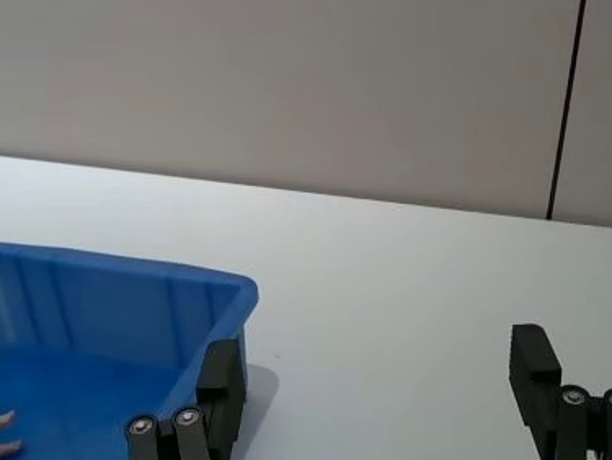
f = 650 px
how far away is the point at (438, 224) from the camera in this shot 20.9 in.
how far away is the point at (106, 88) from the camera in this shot 23.6 in.
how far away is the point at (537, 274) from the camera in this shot 18.5 in.
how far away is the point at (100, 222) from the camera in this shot 21.7 in.
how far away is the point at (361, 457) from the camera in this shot 13.4 in.
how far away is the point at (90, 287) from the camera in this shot 15.1 in.
